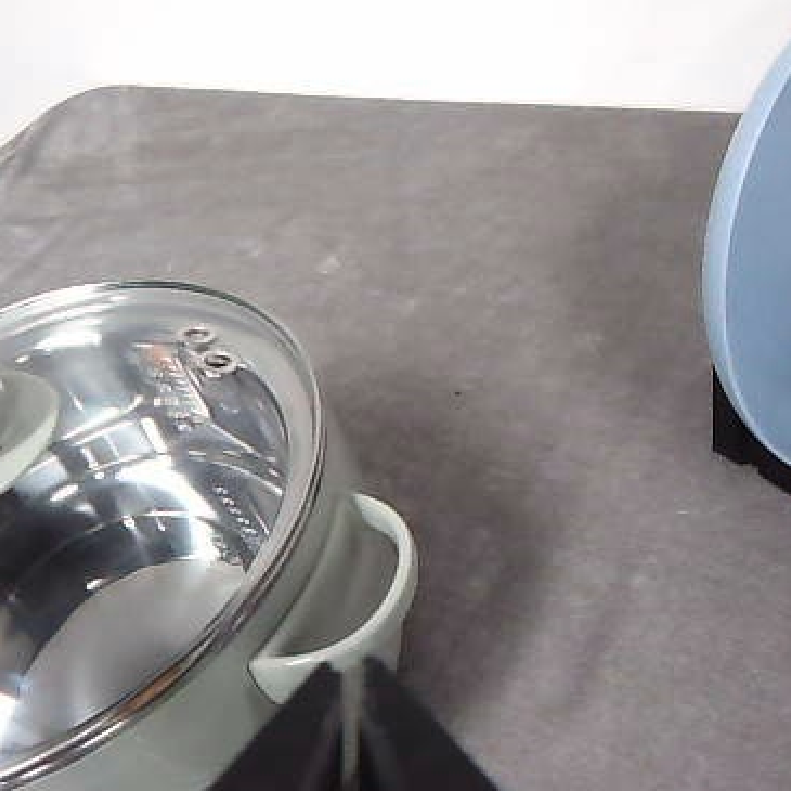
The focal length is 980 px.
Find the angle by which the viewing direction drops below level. 41 degrees
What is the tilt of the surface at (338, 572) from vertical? 15 degrees
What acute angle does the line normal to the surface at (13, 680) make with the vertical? 38 degrees
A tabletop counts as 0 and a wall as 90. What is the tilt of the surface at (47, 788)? 82 degrees
